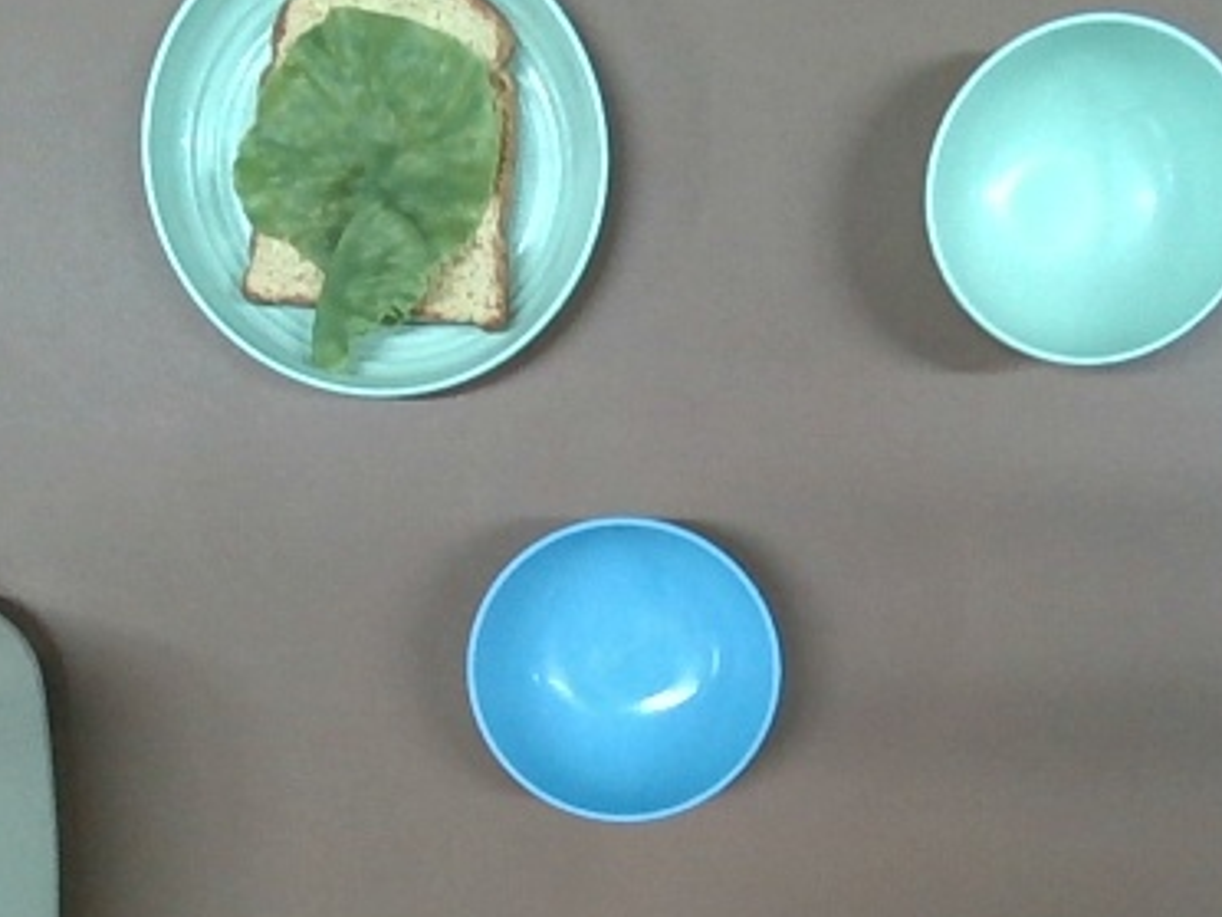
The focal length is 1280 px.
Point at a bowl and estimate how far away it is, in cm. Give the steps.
Position in the image: (1095, 182)
Opposite edges: (1095, 14), (1095, 363)
Span in the image = 363 - 14 = 349 px
True span ≈ 13.6 cm
Distance = focal length * true span / span in the image = 1280 * 13.6 / 349 = 49.9 cm
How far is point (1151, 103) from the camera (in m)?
0.523
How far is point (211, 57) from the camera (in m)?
0.544
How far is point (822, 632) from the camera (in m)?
0.603
